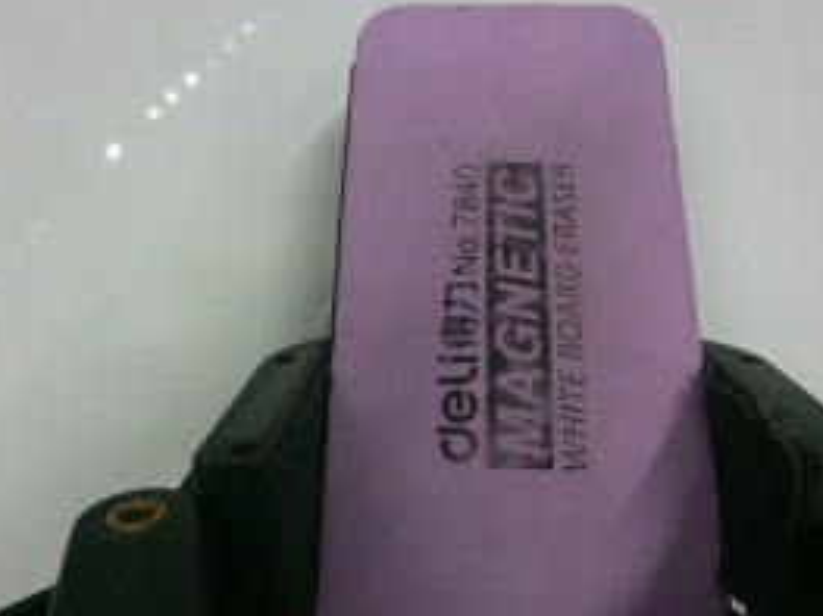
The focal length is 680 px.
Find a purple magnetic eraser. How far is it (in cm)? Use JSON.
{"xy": [521, 608], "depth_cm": 7.6}
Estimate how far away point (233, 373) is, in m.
0.12
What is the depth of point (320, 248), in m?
0.13
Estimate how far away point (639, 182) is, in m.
0.09
